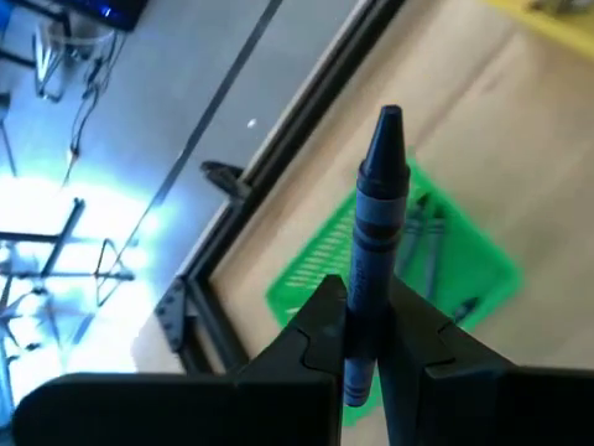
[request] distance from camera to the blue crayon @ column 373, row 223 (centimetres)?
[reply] 6.9 centimetres
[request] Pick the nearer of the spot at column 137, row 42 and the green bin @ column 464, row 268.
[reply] the green bin @ column 464, row 268
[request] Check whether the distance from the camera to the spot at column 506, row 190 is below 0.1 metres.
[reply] no
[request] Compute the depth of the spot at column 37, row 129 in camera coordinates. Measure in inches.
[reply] 138.0 inches
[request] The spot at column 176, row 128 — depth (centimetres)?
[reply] 216.2 centimetres
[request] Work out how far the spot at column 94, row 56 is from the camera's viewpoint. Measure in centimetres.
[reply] 292.8 centimetres
